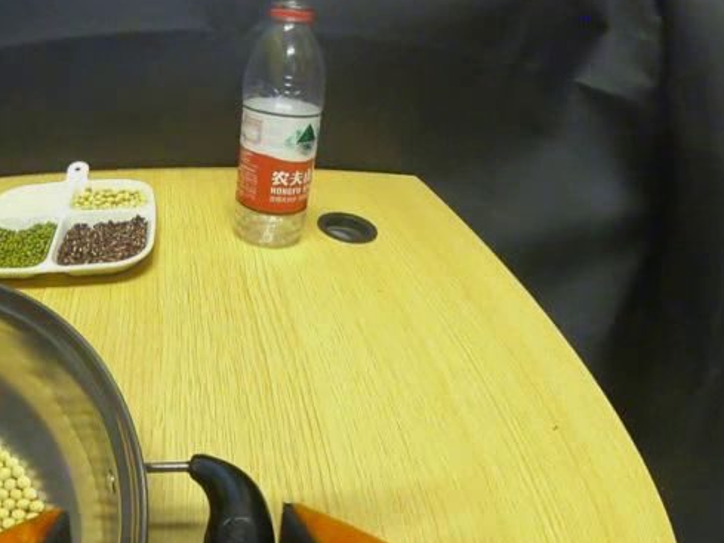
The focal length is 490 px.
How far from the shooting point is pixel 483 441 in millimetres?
263

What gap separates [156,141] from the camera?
0.456 metres

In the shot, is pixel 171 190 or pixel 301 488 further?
pixel 171 190

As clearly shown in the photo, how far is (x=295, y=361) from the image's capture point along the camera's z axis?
0.282 meters

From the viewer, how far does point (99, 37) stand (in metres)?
0.368

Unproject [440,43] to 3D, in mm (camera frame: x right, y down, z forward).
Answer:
(116, -287, 485)

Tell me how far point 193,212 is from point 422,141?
0.296 metres

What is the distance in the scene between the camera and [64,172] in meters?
0.436

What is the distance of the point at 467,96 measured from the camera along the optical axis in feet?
1.749

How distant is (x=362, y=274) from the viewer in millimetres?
381

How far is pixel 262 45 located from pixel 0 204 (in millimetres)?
284

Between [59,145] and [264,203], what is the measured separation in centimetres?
25.8

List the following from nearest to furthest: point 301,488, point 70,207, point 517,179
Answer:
1. point 301,488
2. point 70,207
3. point 517,179

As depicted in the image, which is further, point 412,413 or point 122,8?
point 122,8

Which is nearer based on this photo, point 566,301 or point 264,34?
point 264,34

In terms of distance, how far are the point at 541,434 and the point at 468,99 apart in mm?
424

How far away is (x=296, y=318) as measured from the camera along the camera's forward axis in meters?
0.317

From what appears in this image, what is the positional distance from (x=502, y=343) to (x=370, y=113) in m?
0.318

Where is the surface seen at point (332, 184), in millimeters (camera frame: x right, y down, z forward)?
(-28, -109, 524)

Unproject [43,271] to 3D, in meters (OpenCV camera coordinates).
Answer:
(-0.219, -0.005, 0.277)

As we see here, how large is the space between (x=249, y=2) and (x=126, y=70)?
0.491ft

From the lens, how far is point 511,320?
378 millimetres

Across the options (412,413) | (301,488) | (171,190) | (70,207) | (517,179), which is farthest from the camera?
(517,179)
